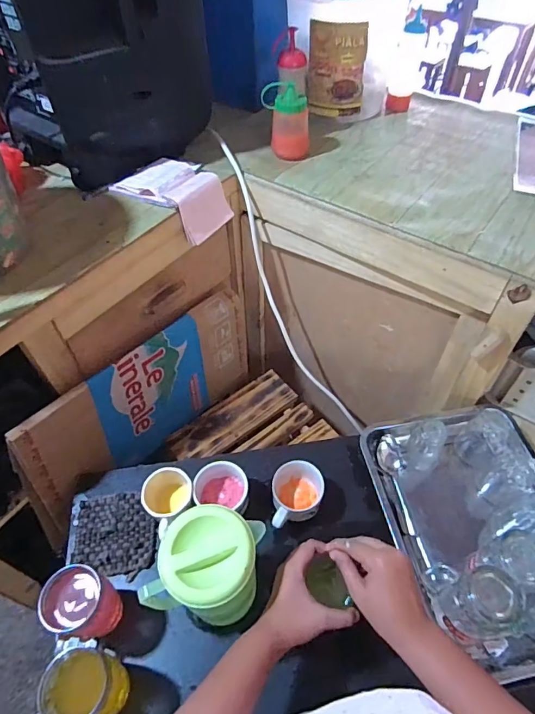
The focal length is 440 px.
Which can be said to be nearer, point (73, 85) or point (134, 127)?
point (73, 85)

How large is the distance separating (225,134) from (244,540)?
76.9cm

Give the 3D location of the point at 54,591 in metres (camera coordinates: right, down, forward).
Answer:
(-0.273, 0.300, 0.557)

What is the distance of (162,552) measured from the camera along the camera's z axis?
1.640 feet

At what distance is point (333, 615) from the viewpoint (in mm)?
506

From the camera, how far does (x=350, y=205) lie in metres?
0.757

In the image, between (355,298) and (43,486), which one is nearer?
(43,486)

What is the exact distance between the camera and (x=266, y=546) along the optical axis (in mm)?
693

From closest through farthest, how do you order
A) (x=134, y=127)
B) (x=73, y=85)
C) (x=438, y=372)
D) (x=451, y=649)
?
(x=451, y=649)
(x=73, y=85)
(x=134, y=127)
(x=438, y=372)

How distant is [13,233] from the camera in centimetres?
65.0

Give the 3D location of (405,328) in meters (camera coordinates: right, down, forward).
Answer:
(0.279, -0.058, 0.880)

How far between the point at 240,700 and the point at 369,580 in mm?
173

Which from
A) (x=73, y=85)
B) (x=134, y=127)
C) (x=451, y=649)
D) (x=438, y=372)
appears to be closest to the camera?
(x=451, y=649)

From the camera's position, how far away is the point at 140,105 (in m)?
0.752

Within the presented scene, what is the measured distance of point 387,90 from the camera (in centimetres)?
100.6

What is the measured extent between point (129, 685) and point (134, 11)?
96.4 cm

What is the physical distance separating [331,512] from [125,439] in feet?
1.360

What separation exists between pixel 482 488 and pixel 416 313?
332mm

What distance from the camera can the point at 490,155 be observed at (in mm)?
861

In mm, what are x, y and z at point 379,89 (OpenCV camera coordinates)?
(260, -618, 1006)

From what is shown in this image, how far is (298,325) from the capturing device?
1.052 metres

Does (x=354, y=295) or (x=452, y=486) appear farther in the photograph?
(x=354, y=295)

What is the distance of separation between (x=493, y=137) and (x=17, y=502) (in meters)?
1.172
